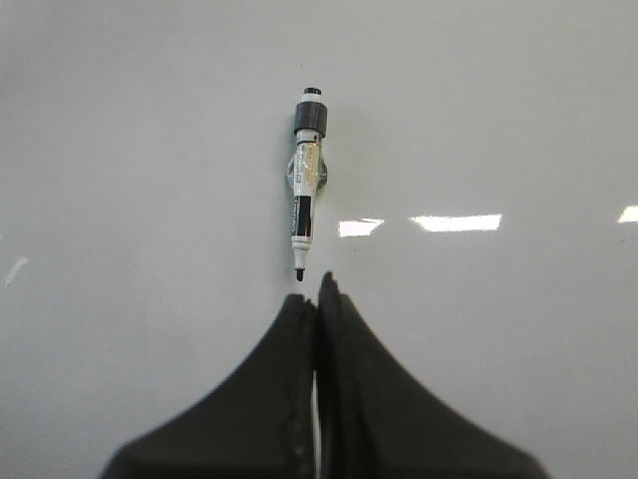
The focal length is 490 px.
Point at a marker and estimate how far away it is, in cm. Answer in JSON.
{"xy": [306, 167], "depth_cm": 34.4}
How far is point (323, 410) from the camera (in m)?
0.095
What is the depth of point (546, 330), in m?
0.352
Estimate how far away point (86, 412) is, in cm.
34.9
